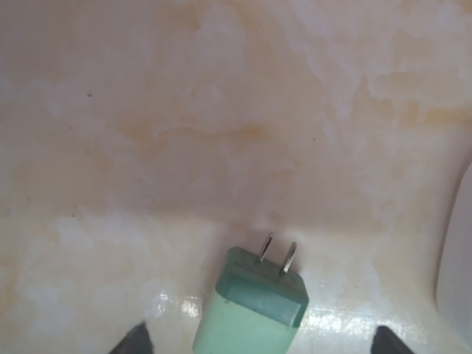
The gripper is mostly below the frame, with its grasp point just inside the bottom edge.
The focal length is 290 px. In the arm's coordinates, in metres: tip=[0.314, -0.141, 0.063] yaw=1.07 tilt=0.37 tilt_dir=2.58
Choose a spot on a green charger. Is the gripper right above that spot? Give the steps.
Green charger: pixel (253, 313)
Where the gripper would land: (254, 294)
Offset right in the image ≈ -0.001 m
Offset up in the image ≈ -0.007 m
Image right, in the arm's axes = (cos(yaw), sin(yaw)) = (cos(1.07), sin(1.07)) = (0.480, 0.877)
Image up, in the arm's axes = (-sin(yaw), cos(yaw)) = (-0.877, 0.480)
Move = offset right × image right + offset up × image up = -0.001 × (0.480, 0.877) + (-0.007) × (-0.877, 0.480) = (0.006, -0.004) m
New position = tip + move = (0.314, -0.141) + (0.006, -0.004) = (0.320, -0.145) m
Length of the move = √(0.006² + (-0.004)²) = 0.007 m
Lined up (within 0.02 m)? 0.007 < 0.02, so yes
